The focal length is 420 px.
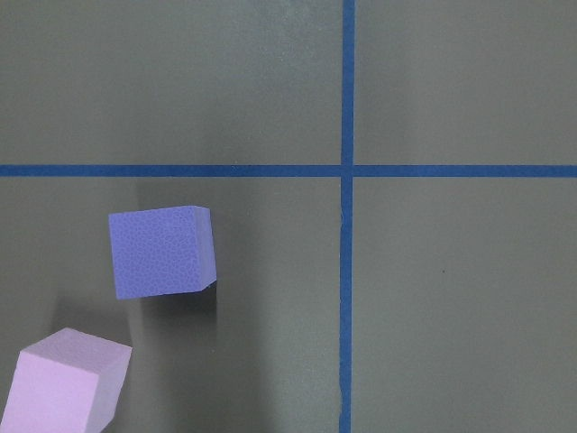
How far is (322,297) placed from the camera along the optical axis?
0.349m

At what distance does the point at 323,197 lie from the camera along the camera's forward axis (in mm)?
348

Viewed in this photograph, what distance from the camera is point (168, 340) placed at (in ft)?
1.156

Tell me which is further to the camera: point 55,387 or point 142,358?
point 142,358

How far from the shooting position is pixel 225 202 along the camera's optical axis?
350 mm

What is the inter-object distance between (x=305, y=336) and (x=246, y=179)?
0.141 meters

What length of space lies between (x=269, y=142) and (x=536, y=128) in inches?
8.73

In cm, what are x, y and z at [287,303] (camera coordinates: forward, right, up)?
(35.0, -0.1, -7.5)

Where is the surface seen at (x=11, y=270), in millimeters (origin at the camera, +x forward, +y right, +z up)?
(355, -238, -47)

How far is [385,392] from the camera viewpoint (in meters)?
0.348

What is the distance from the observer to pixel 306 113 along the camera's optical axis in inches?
13.69

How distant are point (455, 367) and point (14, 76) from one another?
447 mm

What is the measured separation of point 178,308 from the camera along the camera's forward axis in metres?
0.352

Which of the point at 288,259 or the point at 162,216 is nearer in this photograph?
the point at 162,216

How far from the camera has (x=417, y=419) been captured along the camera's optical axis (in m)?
0.348

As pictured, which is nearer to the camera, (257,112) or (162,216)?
(162,216)

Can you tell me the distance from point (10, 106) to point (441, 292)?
1.304 feet

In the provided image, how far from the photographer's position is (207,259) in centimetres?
32.1

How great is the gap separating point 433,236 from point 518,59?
16.2cm

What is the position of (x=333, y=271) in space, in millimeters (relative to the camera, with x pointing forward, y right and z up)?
(348, 37, -48)

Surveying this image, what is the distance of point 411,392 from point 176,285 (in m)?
0.215
